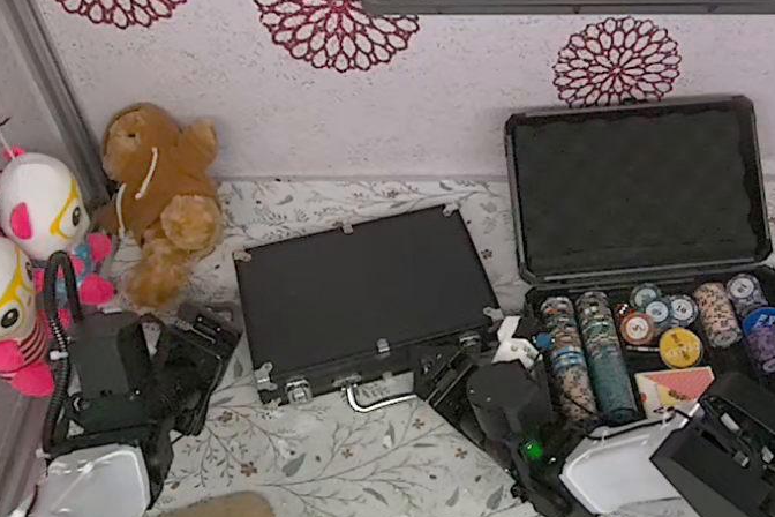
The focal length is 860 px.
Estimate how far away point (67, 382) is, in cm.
69.7
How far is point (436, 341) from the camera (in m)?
0.997
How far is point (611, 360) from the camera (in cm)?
99.7
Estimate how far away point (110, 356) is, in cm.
69.9
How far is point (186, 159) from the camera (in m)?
1.120
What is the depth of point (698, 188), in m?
1.084
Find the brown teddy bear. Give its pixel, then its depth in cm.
(162, 189), 111.2 cm
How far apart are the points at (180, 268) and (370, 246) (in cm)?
23.6
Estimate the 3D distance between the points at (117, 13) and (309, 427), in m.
0.566
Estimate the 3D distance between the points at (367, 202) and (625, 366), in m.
0.444
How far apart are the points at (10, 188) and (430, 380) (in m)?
0.529
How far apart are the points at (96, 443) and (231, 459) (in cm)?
31.1
